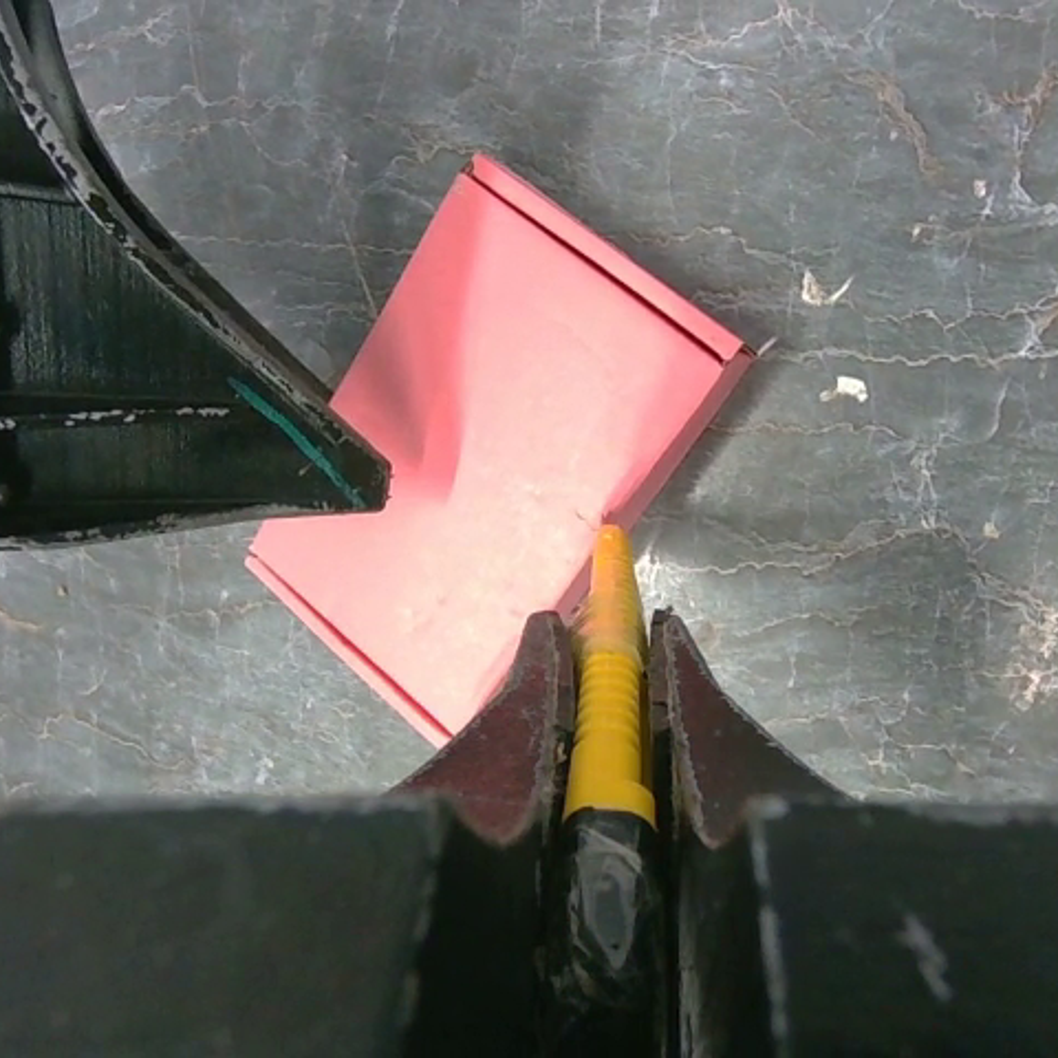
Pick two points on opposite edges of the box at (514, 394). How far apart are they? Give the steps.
Physical span ≈ 12.7 cm
Edges: (331, 646), (618, 252)
Apparent span = √((618 - 331)² + (646 - 252)²) = 487 px
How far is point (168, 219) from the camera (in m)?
0.274
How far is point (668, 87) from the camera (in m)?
0.213
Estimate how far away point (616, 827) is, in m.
0.082
